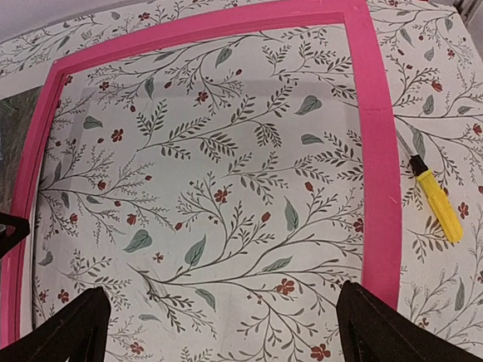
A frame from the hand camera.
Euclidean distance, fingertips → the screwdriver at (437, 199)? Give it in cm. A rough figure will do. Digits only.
25

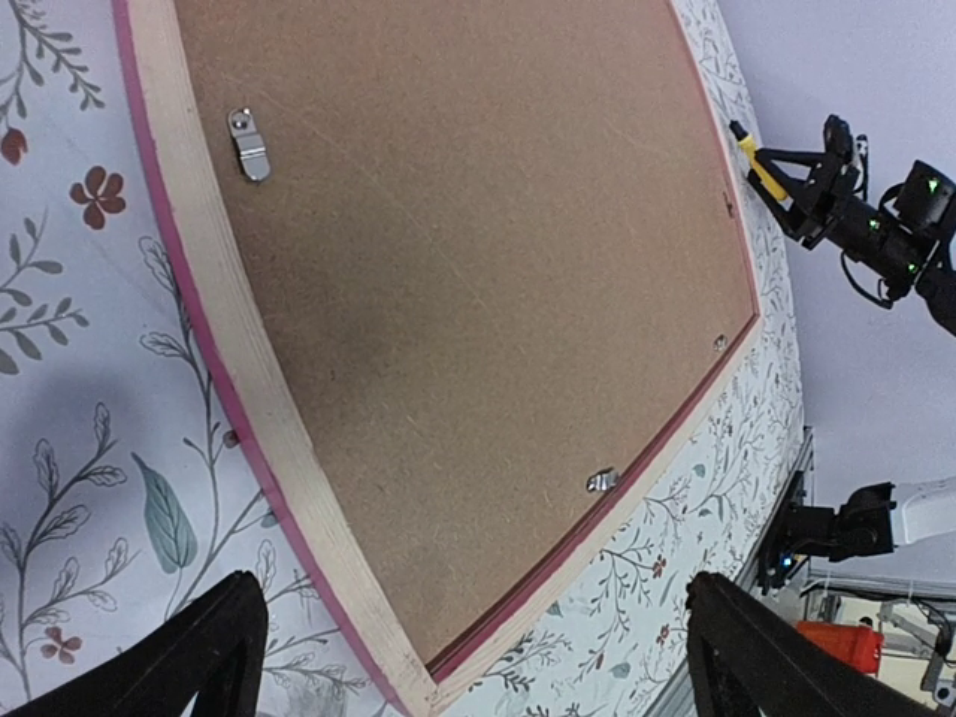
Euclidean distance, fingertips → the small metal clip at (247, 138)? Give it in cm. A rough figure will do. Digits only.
13

